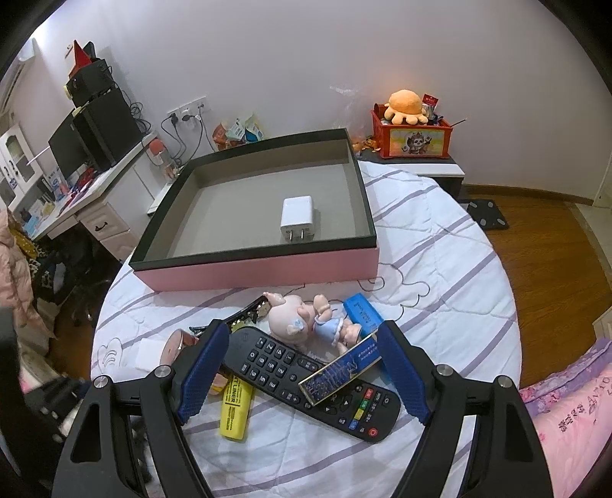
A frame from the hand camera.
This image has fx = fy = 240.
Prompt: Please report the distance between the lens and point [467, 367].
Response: Maybe 151 millimeters.

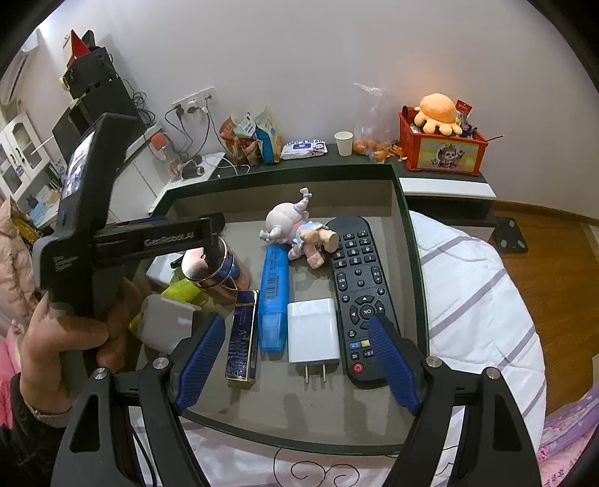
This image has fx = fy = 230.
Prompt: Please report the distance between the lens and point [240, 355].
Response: Maybe 164 millimeters.

